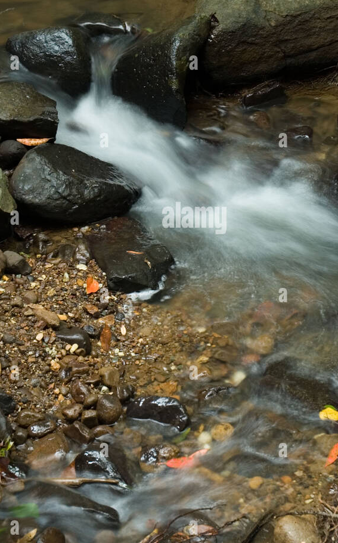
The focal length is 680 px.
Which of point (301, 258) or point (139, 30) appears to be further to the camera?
point (139, 30)

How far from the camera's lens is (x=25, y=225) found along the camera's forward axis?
218 inches

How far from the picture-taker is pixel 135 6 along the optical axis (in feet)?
24.7

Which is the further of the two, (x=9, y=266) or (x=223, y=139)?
(x=223, y=139)

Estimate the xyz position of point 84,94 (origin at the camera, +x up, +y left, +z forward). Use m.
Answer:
(1.79, 0.85, 6.86)

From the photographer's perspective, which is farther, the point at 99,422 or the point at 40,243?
the point at 40,243

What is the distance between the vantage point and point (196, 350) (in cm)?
463

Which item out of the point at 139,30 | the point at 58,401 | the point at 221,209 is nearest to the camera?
the point at 58,401

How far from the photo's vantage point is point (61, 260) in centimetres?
522

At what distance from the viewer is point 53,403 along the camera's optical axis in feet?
13.9

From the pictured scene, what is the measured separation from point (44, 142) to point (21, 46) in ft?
4.94

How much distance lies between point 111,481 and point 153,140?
12.2ft

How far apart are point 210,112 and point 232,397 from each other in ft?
11.7

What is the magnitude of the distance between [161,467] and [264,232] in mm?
2586

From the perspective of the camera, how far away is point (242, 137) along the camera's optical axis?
6.64 meters

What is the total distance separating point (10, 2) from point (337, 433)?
246 inches

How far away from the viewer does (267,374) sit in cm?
445

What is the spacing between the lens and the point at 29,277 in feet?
16.5

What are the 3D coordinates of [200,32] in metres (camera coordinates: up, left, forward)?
(2.35, -0.31, 6.62)

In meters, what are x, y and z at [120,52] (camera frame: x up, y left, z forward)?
(2.28, 0.51, 7.03)

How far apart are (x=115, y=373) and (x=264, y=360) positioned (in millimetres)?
993

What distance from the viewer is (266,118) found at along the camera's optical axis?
22.3 feet

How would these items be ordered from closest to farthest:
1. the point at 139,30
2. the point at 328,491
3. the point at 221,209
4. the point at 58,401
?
1. the point at 328,491
2. the point at 58,401
3. the point at 221,209
4. the point at 139,30
